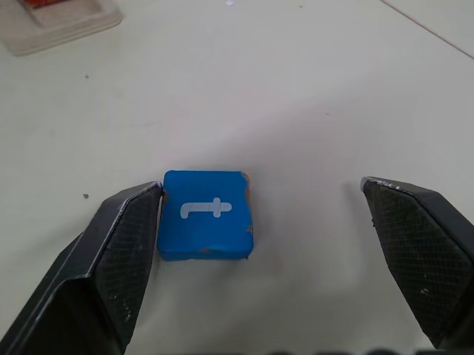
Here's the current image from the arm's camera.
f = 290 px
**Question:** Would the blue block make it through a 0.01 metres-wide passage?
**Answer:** No.

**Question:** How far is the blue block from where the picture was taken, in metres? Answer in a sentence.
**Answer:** The camera is 0.097 metres from the blue block.

